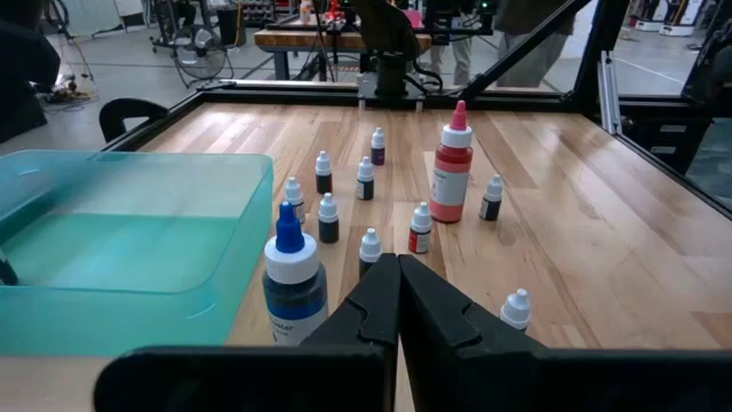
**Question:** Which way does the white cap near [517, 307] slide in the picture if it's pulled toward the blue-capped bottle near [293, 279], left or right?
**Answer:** Left

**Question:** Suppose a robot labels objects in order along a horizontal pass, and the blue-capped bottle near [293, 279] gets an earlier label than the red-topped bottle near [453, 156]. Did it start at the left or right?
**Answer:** Left

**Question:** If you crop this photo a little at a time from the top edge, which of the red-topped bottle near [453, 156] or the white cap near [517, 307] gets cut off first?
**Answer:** The red-topped bottle

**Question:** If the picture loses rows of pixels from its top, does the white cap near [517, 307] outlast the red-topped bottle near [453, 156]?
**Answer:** Yes

